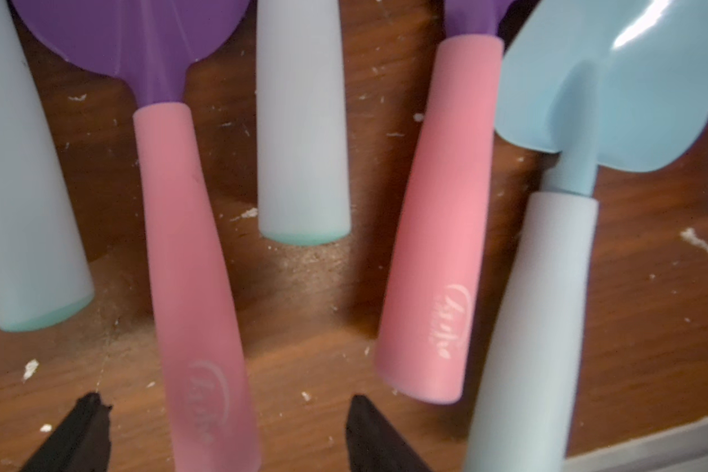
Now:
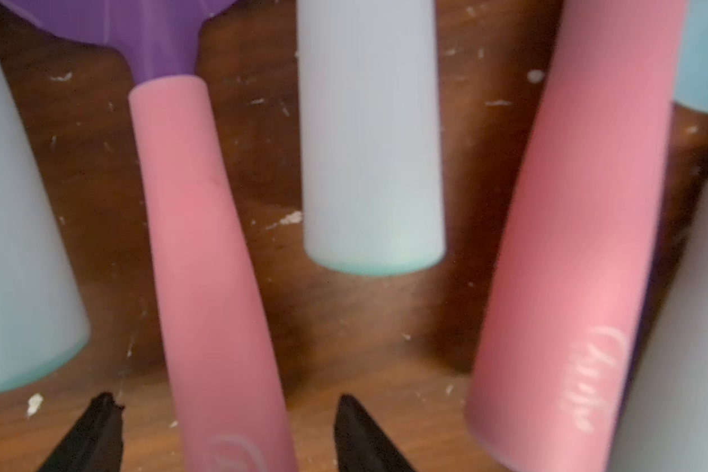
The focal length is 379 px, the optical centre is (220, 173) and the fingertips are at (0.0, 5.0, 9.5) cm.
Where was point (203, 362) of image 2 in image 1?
[183, 307]
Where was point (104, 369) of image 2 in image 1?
[93, 336]
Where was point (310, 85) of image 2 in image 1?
[265, 114]
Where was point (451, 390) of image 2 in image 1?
[368, 351]
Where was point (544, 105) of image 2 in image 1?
[422, 135]
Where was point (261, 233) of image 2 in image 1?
[227, 224]
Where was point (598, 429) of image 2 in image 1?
[454, 356]
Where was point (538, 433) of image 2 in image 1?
[417, 363]
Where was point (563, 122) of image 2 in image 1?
[431, 147]
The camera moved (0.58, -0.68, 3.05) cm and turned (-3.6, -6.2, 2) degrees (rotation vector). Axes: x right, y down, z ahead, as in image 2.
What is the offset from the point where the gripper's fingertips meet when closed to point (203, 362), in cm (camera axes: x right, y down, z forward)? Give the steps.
Match in image 1: (183, 307)
Lens distortion: small
Corrected for the turn = (183, 307) rotated by (3.6, 6.2, -2) degrees = (229, 281)
Disparity in y = 281 - 362 = -81 px
Pixels from centre = 281 - 173 = 108 px
Depth = (focal length * move down - pixels from centre * move ahead) / disparity = (379 * (-0.68) - 108 * 3.05) / (-81) = (-257.72 - 329.4) / (-81) = -587.12 / (-81) = 7.2 cm
Right of the camera ≈ -0.3 cm
Down from the camera ≈ 3.4 cm
Offset = (right, down, depth) - fingertips = (-0.3, 3.4, 7.2) - (0.0, 5.0, 9.5) = (-0.3, -1.6, -2.3) cm
If I closed now, would that point be between the fingertips? no
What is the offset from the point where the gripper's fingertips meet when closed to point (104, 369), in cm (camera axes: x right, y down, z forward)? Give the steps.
Match in image 1: (93, 336)
Lens distortion: small
Corrected for the turn = (93, 336) rotated by (3.6, 6.2, -2) degrees = (145, 308)
Disparity in y = 308 - 369 = -61 px
Pixels from centre = 308 - 173 = 135 px
Depth = (focal length * move down - pixels from centre * move ahead) / disparity = (379 * (-0.68) - 135 * 3.05) / (-61) = (-257.72 - 411.75) / (-61) = -669.47 / (-61) = 11.0 cm
Right of the camera ≈ -3.4 cm
Down from the camera ≈ 5.3 cm
Offset = (right, down, depth) - fingertips = (-3.4, 5.3, 11.0) - (0.0, 5.0, 9.5) = (-3.4, 0.3, 1.5) cm
If I closed now, would that point be between the fingertips? maybe
